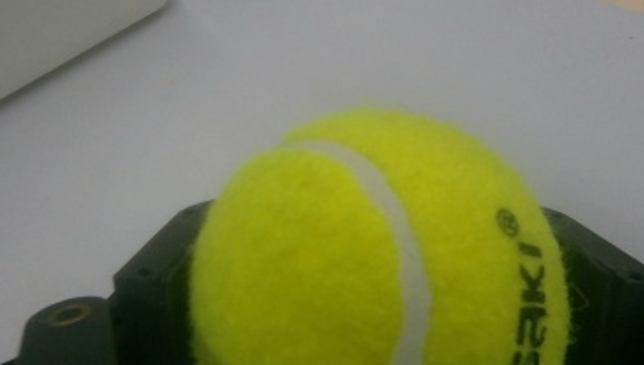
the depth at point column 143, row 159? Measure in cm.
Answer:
Looks like 14 centimeters.
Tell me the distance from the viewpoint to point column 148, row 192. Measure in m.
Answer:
Depth: 0.14 meters.
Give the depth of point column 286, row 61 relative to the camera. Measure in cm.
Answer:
Roughly 17 centimeters.
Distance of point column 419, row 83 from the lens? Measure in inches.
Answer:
Around 6 inches.
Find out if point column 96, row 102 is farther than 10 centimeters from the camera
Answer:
yes
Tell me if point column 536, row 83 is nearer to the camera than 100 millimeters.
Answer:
no
